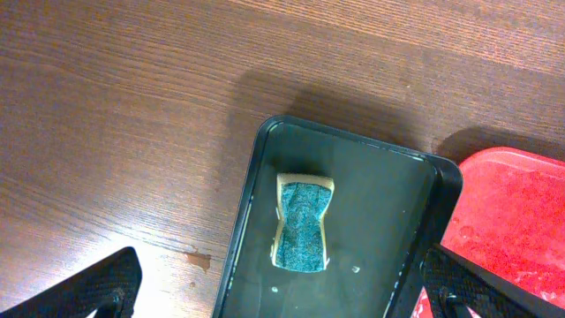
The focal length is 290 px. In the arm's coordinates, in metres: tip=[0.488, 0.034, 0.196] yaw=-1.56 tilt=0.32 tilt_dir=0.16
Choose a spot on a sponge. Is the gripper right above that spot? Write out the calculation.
Sponge: pixel (302, 222)
Where the gripper would land: (293, 165)
Gap right in the picture: about 0.010 m
Gap up in the picture: about -0.051 m
Picture right, in the arm's axes = (cos(yaw), sin(yaw)) = (cos(-1.56), sin(-1.56)) = (0.011, -1.000)
Picture up, in the arm's axes = (-sin(yaw), cos(yaw)) = (1.000, 0.011)
Move = gap right * picture right + gap up * picture up = 0.010 * (0.011, -1.000) + (-0.051) * (1.000, 0.011) = (-0.051, -0.011) m
Goal = tip + move = (0.488, 0.034) + (-0.051, -0.011) = (0.437, 0.023) m
Distance to move = sqrt((-0.051)^2 + (-0.011)^2) = 0.052 m
Lined up (within 0.02 m)? 0.052 >= 0.02, so no
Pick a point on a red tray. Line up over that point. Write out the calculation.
Red tray: pixel (521, 212)
Where the gripper would land: (293, 165)
Gap right in the picture: about 0.234 m
Gap up in the picture: about -0.045 m
Picture right, in the arm's axes = (cos(yaw), sin(yaw)) = (cos(-1.56), sin(-1.56)) = (0.011, -1.000)
Picture up, in the arm's axes = (-sin(yaw), cos(yaw)) = (1.000, 0.011)
Move = gap right * picture right + gap up * picture up = 0.234 * (0.011, -1.000) + (-0.045) * (1.000, 0.011) = (-0.042, -0.234) m
Goal = tip + move = (0.488, 0.034) + (-0.042, -0.234) = (0.446, -0.200) m
Distance to move = sqrt((-0.042)^2 + (-0.234)^2) = 0.238 m
Lined up to begin with (within 0.02 m)? 0.238 >= 0.02, so no
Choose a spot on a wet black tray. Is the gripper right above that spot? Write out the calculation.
Wet black tray: pixel (389, 203)
Where the gripper would land: (293, 165)
Gap right in the picture: about 0.099 m
Gap up in the picture: about -0.038 m
Picture right, in the arm's axes = (cos(yaw), sin(yaw)) = (cos(-1.56), sin(-1.56)) = (0.011, -1.000)
Picture up, in the arm's axes = (-sin(yaw), cos(yaw)) = (1.000, 0.011)
Move = gap right * picture right + gap up * picture up = 0.099 * (0.011, -1.000) + (-0.038) * (1.000, 0.011) = (-0.037, -0.099) m
Goal = tip + move = (0.488, 0.034) + (-0.037, -0.099) = (0.451, -0.065) m
Distance to move = sqrt((-0.037)^2 + (-0.099)^2) = 0.106 m
Lined up (within 0.02 m)? 0.106 >= 0.02, so no
